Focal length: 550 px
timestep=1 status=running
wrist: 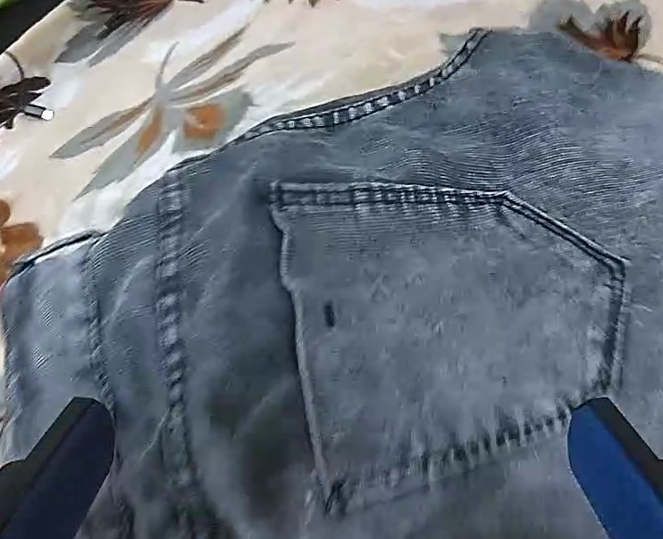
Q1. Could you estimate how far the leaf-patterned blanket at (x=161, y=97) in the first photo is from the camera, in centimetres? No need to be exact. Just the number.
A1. 36

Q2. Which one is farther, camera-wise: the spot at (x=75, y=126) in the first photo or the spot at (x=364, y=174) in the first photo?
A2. spot at (x=75, y=126) in the first photo

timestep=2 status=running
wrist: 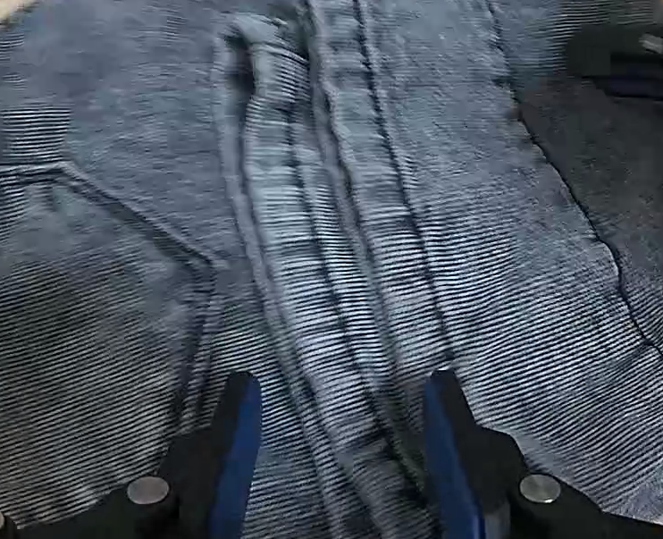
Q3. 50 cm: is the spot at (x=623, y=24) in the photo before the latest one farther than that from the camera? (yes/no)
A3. No

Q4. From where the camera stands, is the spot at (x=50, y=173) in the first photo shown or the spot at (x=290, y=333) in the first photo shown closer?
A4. spot at (x=290, y=333) in the first photo shown

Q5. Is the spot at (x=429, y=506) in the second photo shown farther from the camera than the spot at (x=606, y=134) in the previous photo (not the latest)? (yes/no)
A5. No

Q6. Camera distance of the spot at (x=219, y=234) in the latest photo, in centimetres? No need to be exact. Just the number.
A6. 15

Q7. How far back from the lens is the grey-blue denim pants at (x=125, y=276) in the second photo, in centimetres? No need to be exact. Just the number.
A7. 14

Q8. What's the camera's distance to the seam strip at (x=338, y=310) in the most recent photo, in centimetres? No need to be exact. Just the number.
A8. 14

